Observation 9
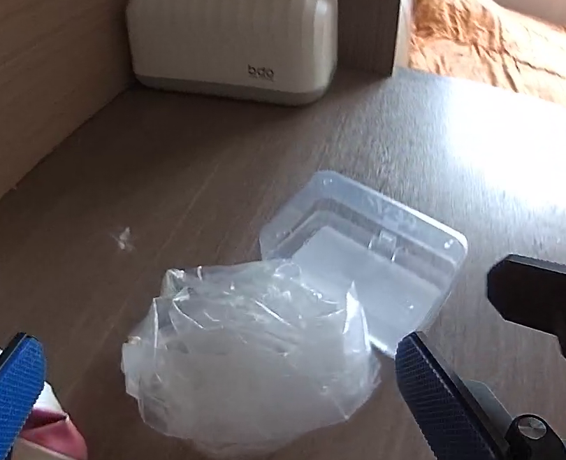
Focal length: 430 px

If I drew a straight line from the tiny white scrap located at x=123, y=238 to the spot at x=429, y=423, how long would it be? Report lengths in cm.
19.0 centimetres
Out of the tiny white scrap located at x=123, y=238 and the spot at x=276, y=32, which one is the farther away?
the spot at x=276, y=32
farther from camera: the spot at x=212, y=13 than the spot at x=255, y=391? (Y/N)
Y
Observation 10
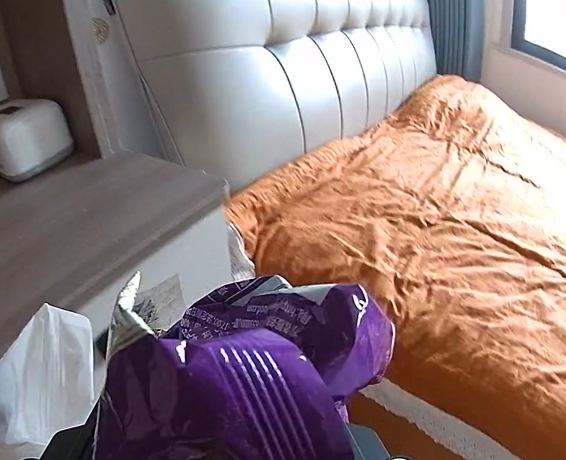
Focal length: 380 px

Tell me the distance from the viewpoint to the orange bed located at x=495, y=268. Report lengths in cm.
72.3 centimetres
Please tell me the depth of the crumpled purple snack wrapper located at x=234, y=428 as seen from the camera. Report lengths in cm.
6.3 centimetres
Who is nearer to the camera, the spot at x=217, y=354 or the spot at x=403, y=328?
the spot at x=217, y=354
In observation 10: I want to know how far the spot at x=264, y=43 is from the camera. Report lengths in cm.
75.3 centimetres
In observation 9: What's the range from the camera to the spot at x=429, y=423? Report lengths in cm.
9.1 centimetres
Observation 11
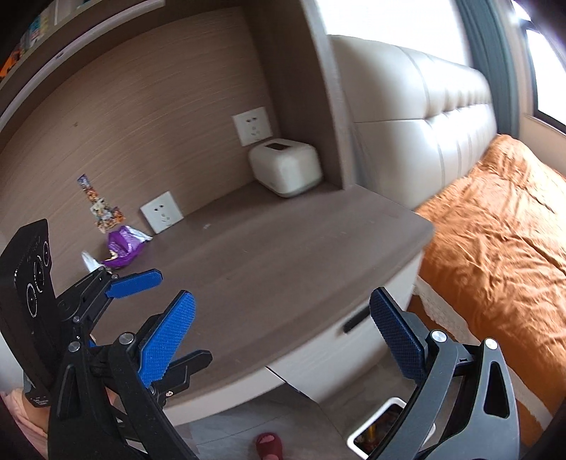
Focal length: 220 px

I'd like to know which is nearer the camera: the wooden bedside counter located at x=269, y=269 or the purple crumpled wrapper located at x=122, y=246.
the wooden bedside counter
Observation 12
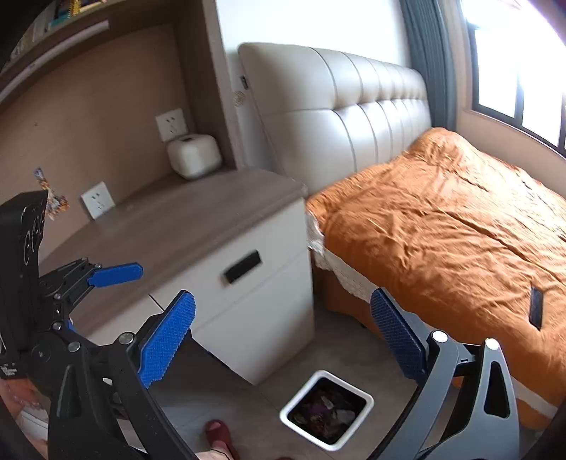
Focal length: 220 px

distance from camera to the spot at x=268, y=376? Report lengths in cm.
73.4 centimetres
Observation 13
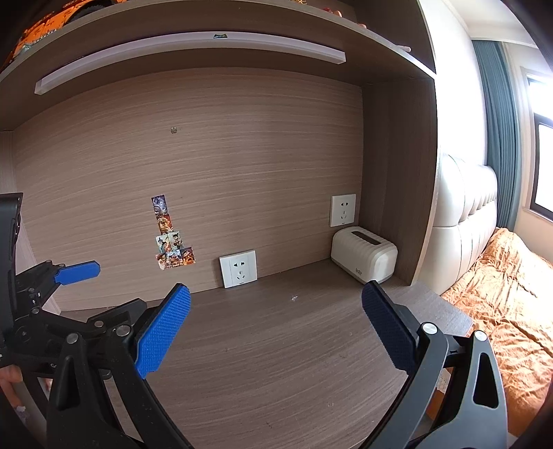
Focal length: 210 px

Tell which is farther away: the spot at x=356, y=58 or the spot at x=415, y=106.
the spot at x=415, y=106
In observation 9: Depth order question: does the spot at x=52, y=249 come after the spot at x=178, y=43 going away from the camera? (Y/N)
N
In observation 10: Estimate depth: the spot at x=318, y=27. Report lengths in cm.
89.5 centimetres
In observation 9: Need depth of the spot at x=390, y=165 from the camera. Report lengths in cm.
28.6 centimetres
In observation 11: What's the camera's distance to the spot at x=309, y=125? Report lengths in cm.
41.4 centimetres
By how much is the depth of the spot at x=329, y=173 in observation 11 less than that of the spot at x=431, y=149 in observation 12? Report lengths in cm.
60.8 centimetres
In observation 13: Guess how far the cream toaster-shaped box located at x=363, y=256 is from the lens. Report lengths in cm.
46.3 centimetres
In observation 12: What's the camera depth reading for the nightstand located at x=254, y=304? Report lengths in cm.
45.8 centimetres
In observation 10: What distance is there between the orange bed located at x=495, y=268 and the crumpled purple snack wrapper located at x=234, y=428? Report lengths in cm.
80.9 centimetres
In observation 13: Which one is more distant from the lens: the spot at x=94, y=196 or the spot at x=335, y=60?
the spot at x=94, y=196
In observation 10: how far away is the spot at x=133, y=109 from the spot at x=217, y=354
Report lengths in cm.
68.4 centimetres
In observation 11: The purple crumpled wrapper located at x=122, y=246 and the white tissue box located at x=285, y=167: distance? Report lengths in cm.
41.6 centimetres
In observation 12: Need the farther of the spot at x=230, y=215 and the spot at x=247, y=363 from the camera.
the spot at x=247, y=363
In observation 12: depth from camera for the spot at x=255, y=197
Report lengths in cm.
38.4 centimetres
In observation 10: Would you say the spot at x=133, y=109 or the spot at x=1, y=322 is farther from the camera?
the spot at x=133, y=109
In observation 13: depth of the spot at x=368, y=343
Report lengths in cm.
31.6 centimetres
